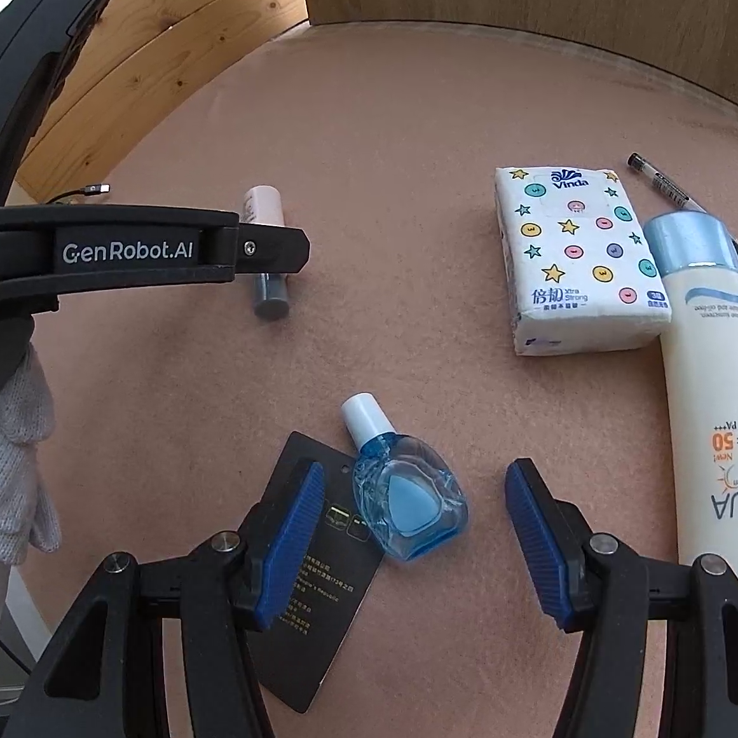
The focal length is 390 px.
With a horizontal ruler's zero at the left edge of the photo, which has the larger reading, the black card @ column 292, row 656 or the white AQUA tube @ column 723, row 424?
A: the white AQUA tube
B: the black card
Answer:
A
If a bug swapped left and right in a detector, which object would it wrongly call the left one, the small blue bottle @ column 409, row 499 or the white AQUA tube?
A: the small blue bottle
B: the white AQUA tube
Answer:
B
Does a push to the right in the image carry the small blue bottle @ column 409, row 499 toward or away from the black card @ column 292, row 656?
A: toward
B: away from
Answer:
B
